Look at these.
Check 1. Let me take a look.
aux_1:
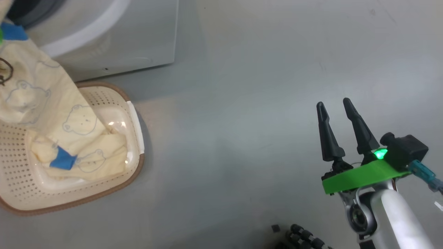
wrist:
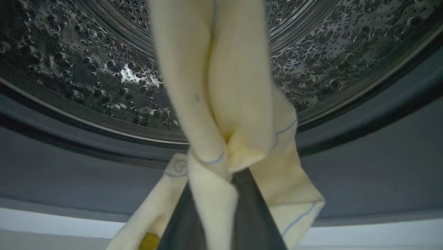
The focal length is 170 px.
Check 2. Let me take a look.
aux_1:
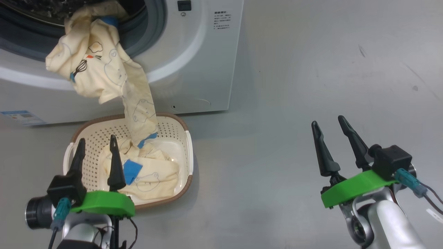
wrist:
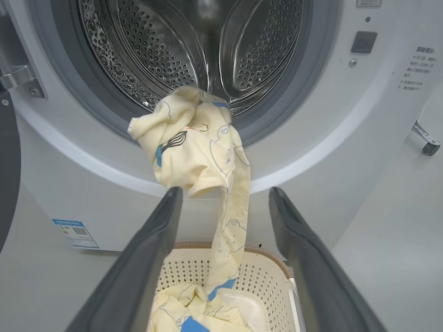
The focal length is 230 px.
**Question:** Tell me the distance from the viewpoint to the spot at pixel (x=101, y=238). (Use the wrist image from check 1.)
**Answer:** about 20.0 cm

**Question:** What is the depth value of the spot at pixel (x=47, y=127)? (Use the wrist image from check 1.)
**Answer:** about 14.3 cm

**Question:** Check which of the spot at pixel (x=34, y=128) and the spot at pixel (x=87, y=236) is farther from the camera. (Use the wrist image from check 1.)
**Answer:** the spot at pixel (x=87, y=236)

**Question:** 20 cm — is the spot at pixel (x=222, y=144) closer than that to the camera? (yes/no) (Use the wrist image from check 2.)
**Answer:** no

